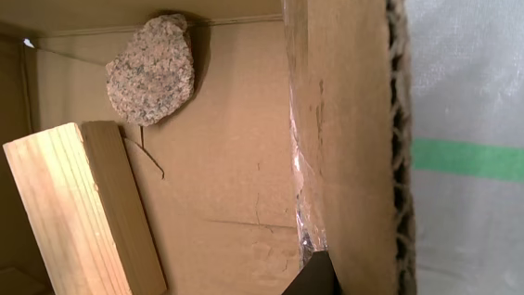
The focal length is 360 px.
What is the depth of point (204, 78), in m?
0.222
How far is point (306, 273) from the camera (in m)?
0.090
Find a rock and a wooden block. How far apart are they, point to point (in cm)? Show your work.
Rock: pixel (150, 68), depth ~ 20.8 cm
Wooden block: pixel (84, 219), depth ~ 21.5 cm
Gap across the image ~ 9.8 cm
Depth gap = 21.5 - 20.8 = 0.7 cm
Distance = sqrt(gap across the image**2 + depth gap**2) = sqrt(9.8**2 + 0.7**2) = 9.8 cm
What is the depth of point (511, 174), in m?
0.194
